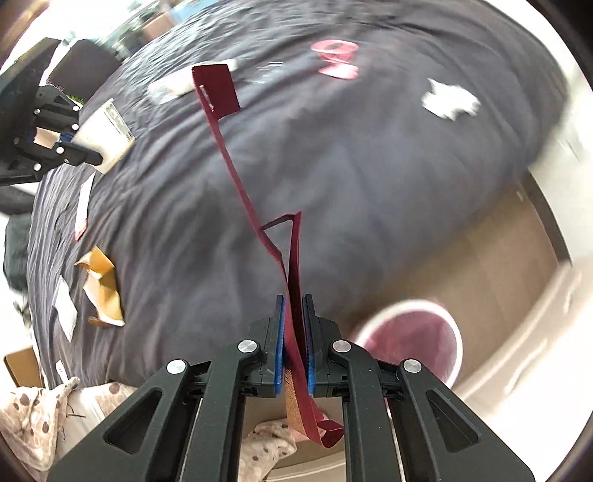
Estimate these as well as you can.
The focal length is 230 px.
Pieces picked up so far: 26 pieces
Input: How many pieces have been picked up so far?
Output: 26 pieces
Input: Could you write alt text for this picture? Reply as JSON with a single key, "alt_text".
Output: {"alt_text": "A black gripper holds a long, folded dark red strip over a dark grey cloth scattered with scraps."}
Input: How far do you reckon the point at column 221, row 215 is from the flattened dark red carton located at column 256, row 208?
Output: 4.7 centimeters
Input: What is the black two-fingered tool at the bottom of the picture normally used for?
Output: It is used for grasping and holding objects.
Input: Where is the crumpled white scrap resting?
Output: It is on the wrinkled dark grey fabric.
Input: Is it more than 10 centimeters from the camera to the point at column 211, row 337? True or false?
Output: true
